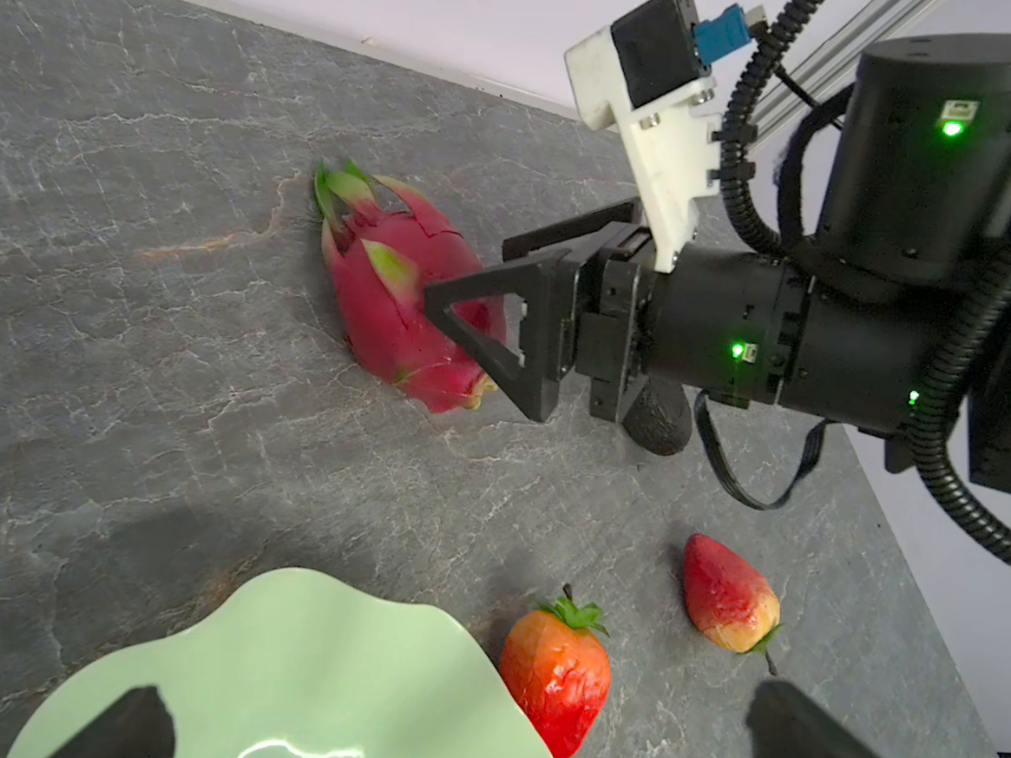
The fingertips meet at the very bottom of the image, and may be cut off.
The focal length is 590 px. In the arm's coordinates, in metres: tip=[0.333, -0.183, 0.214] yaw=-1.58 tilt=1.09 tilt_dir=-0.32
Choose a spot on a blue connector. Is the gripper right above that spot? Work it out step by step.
Blue connector: pixel (723, 33)
Spot straight below the gripper: (205, 751)
Gap right in the picture ≈ 0.081 m
Gap up in the picture ≈ 0.188 m
Picture right, in the arm's axes = (cos(yaw), sin(yaw)) = (cos(-1.58), sin(-1.58)) = (-0.009, -1.000)
Picture up, in the arm's axes = (-sin(yaw), cos(yaw)) = (1.000, -0.009)
Move = gap right × picture right + gap up × picture up = 0.081 × (-0.009, -1.000) + 0.188 × (1.000, -0.009) = (0.187, -0.083) m
New position = tip + move = (0.333, -0.183) + (0.187, -0.083) = (0.520, -0.266) m
Length of the move = √(0.187² + (-0.083)²) = 0.205 m
Lined up (within 0.02 m)? 0.205 ≥ 0.02, so no
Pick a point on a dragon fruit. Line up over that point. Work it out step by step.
Dragon fruit: pixel (387, 253)
Spot straight below the gripper: (205, 751)
Gap right in the picture ≈ 0.039 m
Gap up in the picture ≈ 0.208 m
Picture right, in the arm's axes = (cos(yaw), sin(yaw)) = (cos(-1.58), sin(-1.58)) = (-0.009, -1.000)
Picture up, in the arm's axes = (-sin(yaw), cos(yaw)) = (1.000, -0.009)
Move = gap right × picture right + gap up × picture up = 0.039 × (-0.009, -1.000) + 0.208 × (1.000, -0.009) = (0.208, -0.041) m
New position = tip + move = (0.333, -0.183) + (0.208, -0.041) = (0.541, -0.224) m
Length of the move = √(0.208² + (-0.041)²) = 0.212 m
Lined up before the move (within 0.02 m)? 0.212 ≥ 0.02, so no
